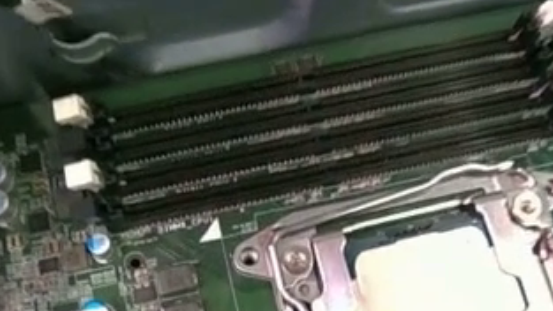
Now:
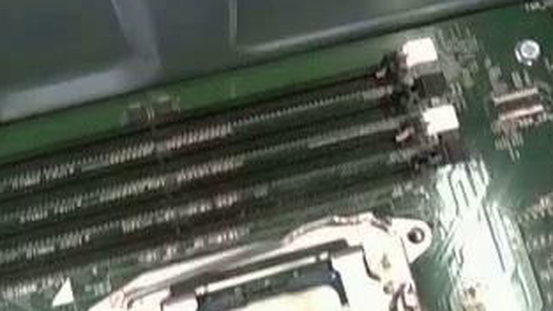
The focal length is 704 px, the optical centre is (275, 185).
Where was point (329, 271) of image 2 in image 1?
[473, 215]
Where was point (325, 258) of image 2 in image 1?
[469, 203]
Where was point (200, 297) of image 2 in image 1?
[348, 235]
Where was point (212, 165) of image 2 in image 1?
[355, 115]
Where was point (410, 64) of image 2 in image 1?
[547, 22]
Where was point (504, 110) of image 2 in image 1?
out of view
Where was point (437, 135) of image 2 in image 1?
out of view
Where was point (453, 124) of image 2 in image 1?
out of view
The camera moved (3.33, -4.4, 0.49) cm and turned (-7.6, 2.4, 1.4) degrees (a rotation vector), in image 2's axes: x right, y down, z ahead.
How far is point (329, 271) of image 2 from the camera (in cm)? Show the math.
Same point in image 1: (473, 215)
Lens distortion: small
With the camera's turn undone = (473, 215) rotated by (7.6, -2.4, -1.4) degrees = (442, 117)
Parallax in y = 117 - 271 = -154 px
Pixels from centre = 117 - 185 = -68 px
Depth = (focal length * move down - pixels from centre * move ahead) / parallax = (704 * (-4.4) - (-68) * 0.49) / (-154) = (-3097.6 - (-33.32)) / (-154) = -3064.28 / (-154) = 19.9 cm
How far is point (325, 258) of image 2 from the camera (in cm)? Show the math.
Same point in image 1: (469, 203)
Lens distortion: small
With the camera's turn undone = (469, 203) rotated by (7.6, -2.4, -1.4) degrees = (438, 105)
Parallax in y = 105 - 258 = -153 px
Pixels from centre = 105 - 185 = -80 px
Depth = (focal length * move down - pixels from centre * move ahead) / parallax = (704 * (-4.4) - (-80) * 0.49) / (-153) = (-3097.6 - (-39.2)) / (-153) = -3058.4 / (-153) = 20.0 cm
